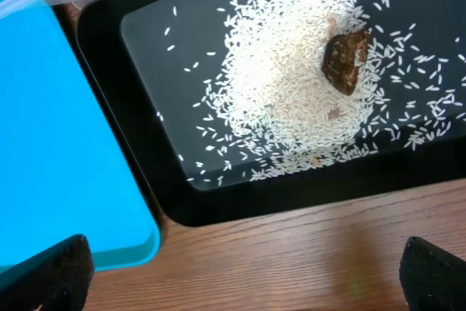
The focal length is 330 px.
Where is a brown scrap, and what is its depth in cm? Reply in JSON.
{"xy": [345, 49], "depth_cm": 20.9}
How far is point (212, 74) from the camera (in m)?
0.257
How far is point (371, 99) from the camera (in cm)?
24.1
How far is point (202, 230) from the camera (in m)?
0.326
